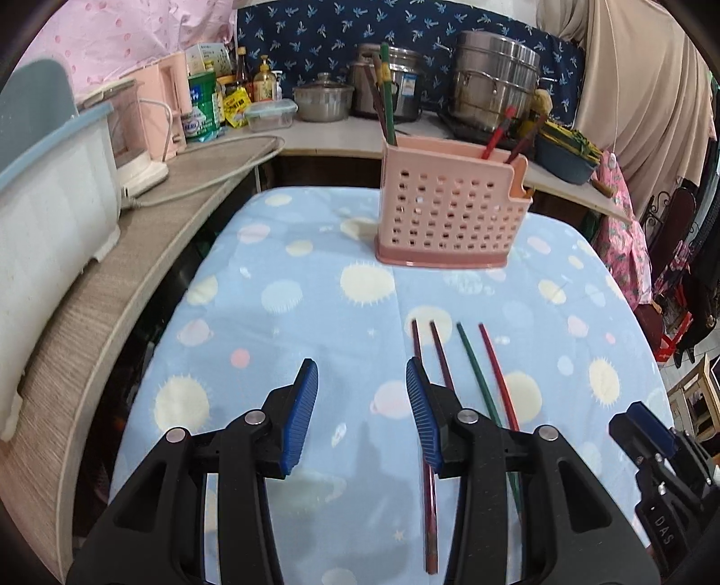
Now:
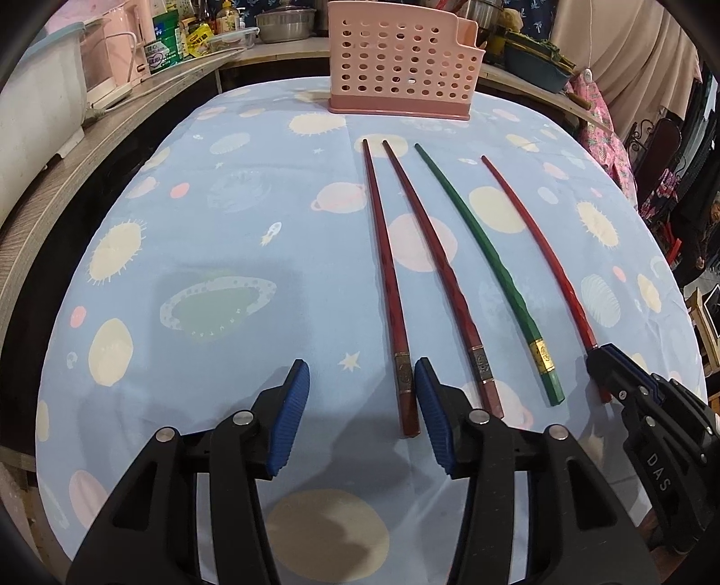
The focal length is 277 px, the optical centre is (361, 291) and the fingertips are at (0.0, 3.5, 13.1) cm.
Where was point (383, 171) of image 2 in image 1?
[429, 364]
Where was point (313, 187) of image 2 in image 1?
[371, 386]
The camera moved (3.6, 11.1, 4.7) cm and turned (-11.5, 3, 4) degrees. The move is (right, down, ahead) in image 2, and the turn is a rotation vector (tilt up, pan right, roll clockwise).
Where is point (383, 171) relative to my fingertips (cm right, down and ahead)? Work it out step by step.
Match in image 1: (429, 364)
Lens distortion: too large to triangulate
Depth ≈ 21.0 cm
Right of the camera ≈ 1.8 cm
Down from the camera ≈ -9.8 cm
Offset = (right, down, depth) − fingertips = (1.8, -9.8, 21.0) − (0.0, 3.5, 13.1) = (1.8, -13.3, 7.9) cm
Between the fingers? no
